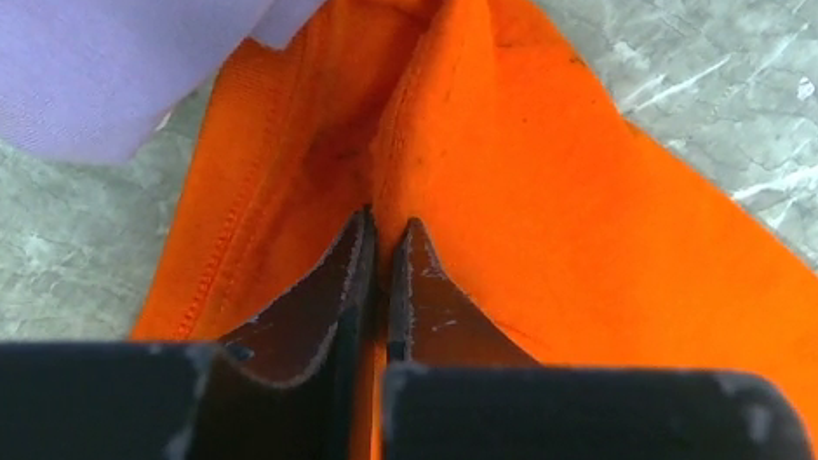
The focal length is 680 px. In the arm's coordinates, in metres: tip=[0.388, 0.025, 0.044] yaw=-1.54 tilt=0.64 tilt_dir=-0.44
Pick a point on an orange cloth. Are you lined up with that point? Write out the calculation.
Orange cloth: at (430, 100)
Spot straight below the gripper: (365, 190)
Gap right in the image ≈ 0.013 m
Gap up in the image ≈ 0.025 m
Image right, in the arm's axes = (cos(yaw), sin(yaw)) = (cos(-1.54), sin(-1.54)) = (0.031, -1.000)
Image up, in the arm's axes = (-sin(yaw), cos(yaw)) = (1.000, 0.031)
Move = gap right × image right + gap up × image up = 0.013 × (0.031, -1.000) + 0.025 × (1.000, 0.031) = (0.025, -0.012) m
Target = tip + move = (0.388, 0.025) + (0.025, -0.012) = (0.413, 0.013) m
Distance to move = √(0.025² + (-0.012)²) = 0.028 m
Lined up (within 0.02 m)? 0.028 ≥ 0.02, so no
